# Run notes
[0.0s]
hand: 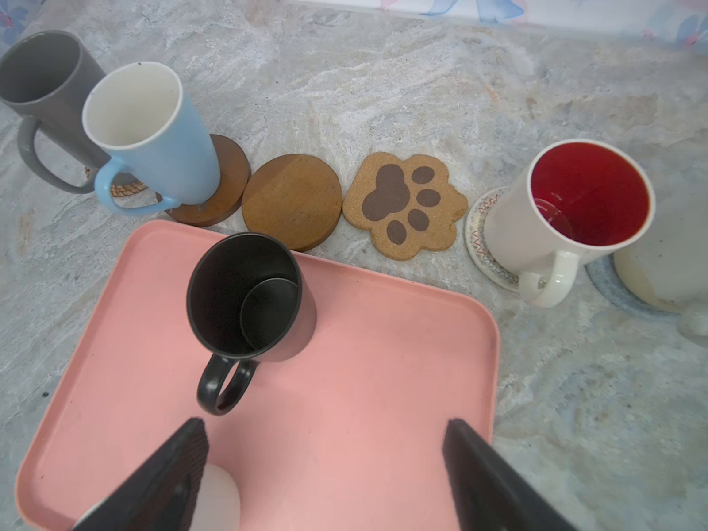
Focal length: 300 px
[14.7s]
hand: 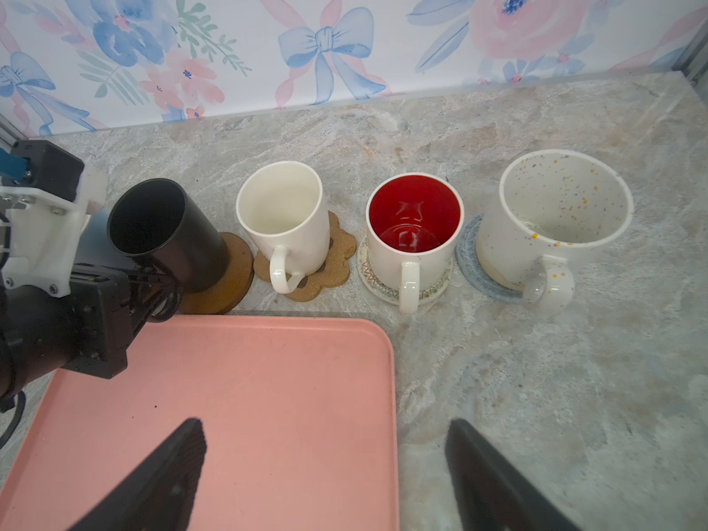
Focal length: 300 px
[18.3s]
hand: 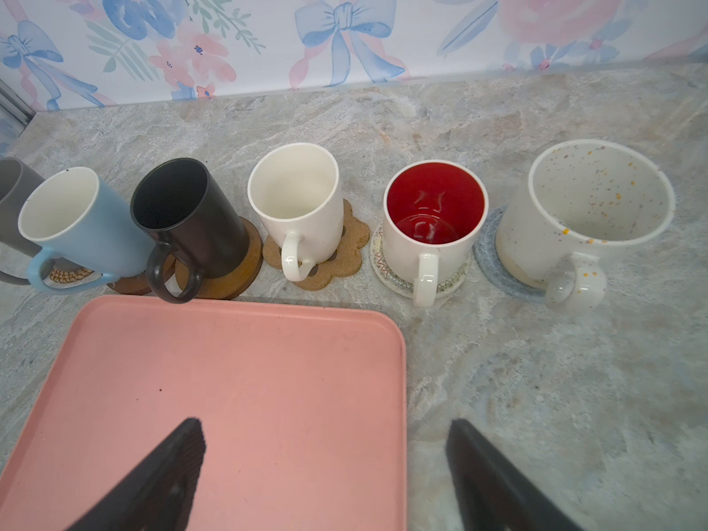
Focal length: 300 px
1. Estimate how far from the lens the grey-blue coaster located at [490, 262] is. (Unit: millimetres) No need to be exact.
319
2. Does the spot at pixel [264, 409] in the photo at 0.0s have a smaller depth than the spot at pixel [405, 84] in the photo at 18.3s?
yes
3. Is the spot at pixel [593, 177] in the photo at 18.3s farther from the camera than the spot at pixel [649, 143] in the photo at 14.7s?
no
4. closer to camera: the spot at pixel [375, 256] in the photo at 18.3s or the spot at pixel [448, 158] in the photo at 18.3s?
spot at pixel [375, 256] in the photo at 18.3s
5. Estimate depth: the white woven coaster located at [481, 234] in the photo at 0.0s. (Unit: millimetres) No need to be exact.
309
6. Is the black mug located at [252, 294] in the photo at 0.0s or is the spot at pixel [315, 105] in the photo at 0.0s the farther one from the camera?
spot at pixel [315, 105] in the photo at 0.0s
